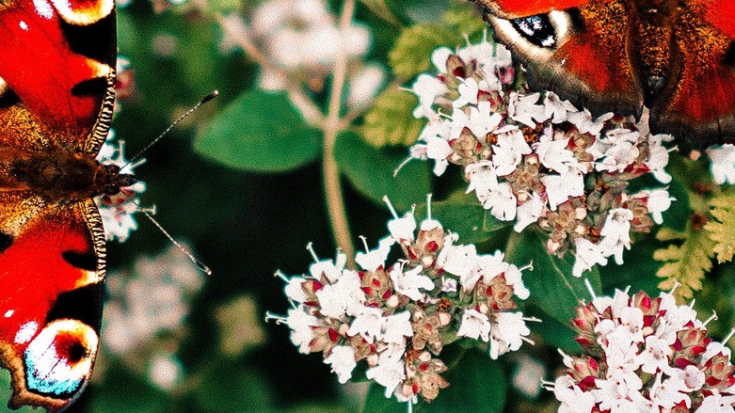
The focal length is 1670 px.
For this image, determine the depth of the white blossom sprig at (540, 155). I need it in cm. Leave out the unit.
17.2
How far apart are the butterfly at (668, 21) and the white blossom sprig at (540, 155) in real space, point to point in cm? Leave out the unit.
1.9
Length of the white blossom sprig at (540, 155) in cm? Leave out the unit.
2.9
